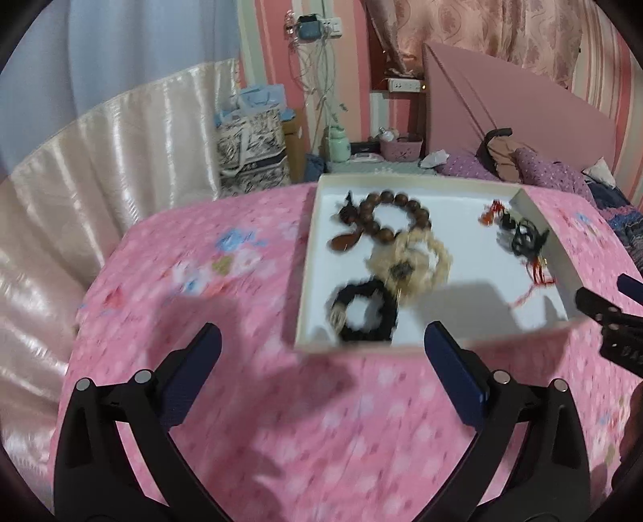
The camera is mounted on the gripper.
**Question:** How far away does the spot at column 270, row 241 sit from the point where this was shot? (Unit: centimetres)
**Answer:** 29.5 cm

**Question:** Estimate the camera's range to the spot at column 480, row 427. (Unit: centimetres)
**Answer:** 5.1 cm

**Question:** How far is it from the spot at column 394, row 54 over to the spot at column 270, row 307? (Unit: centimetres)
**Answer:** 110.3 cm

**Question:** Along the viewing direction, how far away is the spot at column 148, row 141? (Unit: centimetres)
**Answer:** 37.9 cm

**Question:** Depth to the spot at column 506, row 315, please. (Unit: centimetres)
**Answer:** 19.9 cm

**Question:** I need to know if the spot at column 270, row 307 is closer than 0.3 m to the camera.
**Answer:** yes

